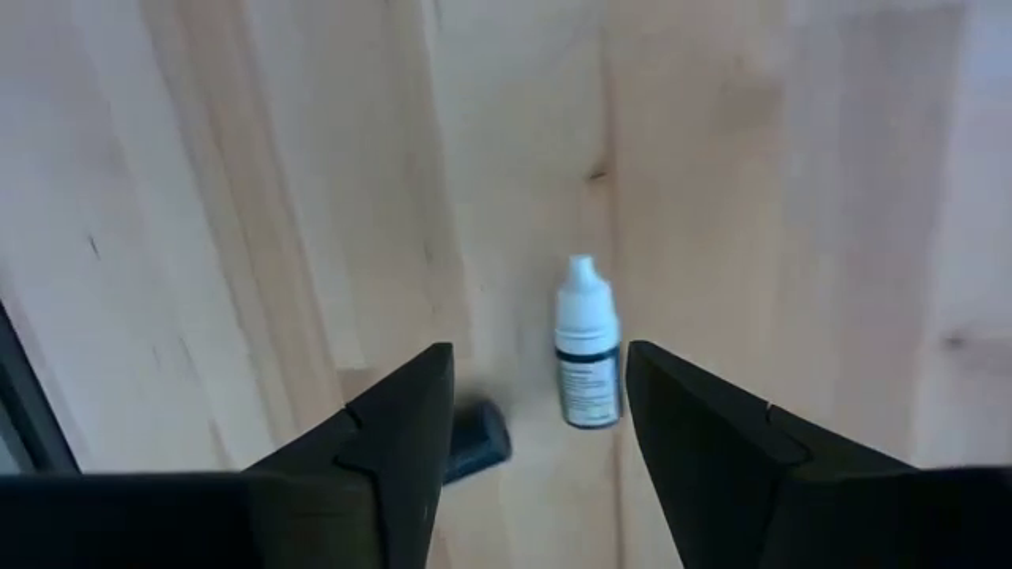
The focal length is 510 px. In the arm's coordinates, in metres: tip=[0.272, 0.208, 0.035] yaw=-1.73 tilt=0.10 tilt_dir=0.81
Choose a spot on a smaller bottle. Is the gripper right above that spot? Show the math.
Smaller bottle: pixel (589, 339)
Spot straight below the gripper: (555, 316)
Offset right in the image: about 0.009 m
Offset up in the image: about -0.005 m
Image right, in the arm's axes = (cos(yaw), sin(yaw)) = (cos(-1.73), sin(-1.73)) = (-0.159, -0.987)
Image up, in the arm's axes = (-sin(yaw), cos(yaw)) = (0.987, -0.159)
Move = offset right * image right + offset up * image up = 0.009 * (-0.159, -0.987) + (-0.005) * (0.987, -0.159) = (-0.006, -0.008) m
Goal = tip + move = (0.272, 0.208) + (-0.006, -0.008) = (0.266, 0.200) m
Length of the move = sqrt((-0.006)^2 + (-0.008)^2) = 0.010 m
Lined up (within 0.02 m)? 0.010 < 0.02, so yes
